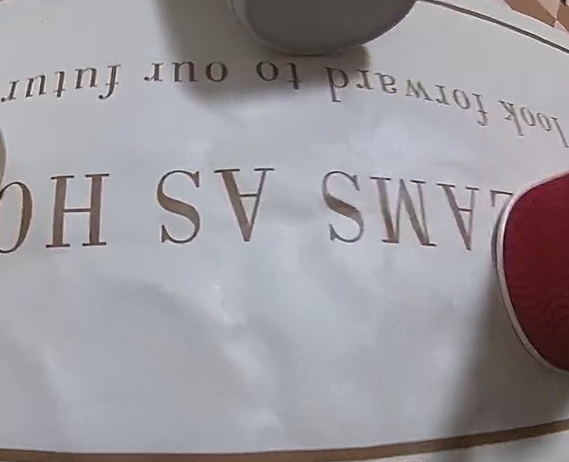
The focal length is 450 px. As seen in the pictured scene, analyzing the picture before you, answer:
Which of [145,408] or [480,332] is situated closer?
[145,408]

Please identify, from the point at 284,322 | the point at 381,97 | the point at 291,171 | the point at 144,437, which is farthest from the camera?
the point at 381,97

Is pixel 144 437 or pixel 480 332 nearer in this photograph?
pixel 144 437

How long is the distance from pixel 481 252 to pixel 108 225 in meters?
0.147

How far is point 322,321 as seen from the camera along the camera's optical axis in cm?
15.1

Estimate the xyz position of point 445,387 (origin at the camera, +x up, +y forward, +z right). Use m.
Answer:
(-0.054, 0.151, 0.062)

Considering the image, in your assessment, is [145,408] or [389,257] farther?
[389,257]

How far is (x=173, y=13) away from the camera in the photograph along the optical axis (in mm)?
190

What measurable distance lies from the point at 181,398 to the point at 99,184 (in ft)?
0.275

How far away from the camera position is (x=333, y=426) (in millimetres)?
139

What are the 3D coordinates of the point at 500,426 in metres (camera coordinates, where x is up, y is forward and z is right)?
(-0.071, 0.150, 0.090)

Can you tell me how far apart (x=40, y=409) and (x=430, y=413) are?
0.140m

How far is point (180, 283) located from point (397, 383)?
0.277 ft

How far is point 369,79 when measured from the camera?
7.57 inches

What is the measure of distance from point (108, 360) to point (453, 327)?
12.7cm

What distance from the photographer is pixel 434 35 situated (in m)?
0.214

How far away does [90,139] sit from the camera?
6.32 inches

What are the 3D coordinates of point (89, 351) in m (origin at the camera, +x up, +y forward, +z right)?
(-0.039, 0.133, -0.065)

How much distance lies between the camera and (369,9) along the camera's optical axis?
0.537 feet

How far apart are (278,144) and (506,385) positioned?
5.15 inches

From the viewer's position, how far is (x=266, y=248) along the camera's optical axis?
156 millimetres

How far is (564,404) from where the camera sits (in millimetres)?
158

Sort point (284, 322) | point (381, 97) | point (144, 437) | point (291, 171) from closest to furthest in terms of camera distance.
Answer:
point (144, 437)
point (284, 322)
point (291, 171)
point (381, 97)
